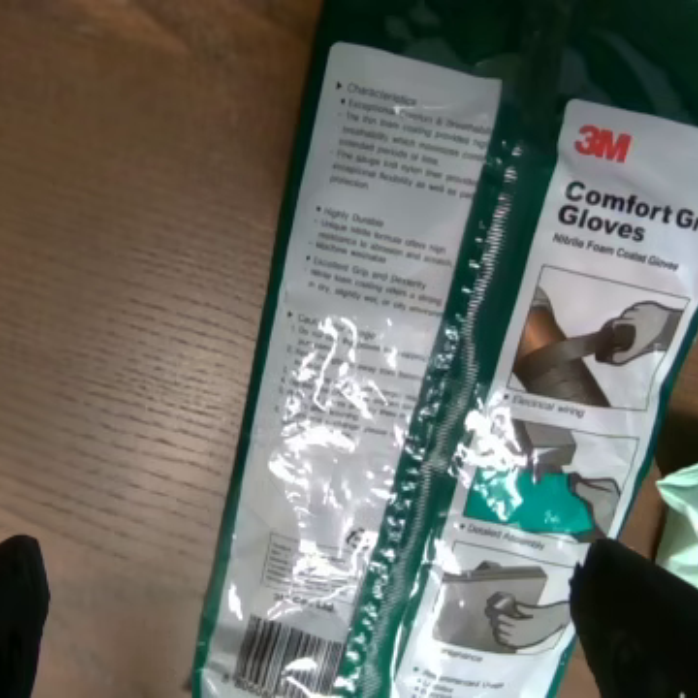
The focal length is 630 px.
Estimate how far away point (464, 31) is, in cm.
17.7
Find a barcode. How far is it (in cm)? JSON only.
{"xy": [289, 660], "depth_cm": 22.8}
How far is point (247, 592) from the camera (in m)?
0.225
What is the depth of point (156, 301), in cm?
21.0
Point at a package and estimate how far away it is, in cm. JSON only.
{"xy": [539, 136], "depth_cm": 17.7}
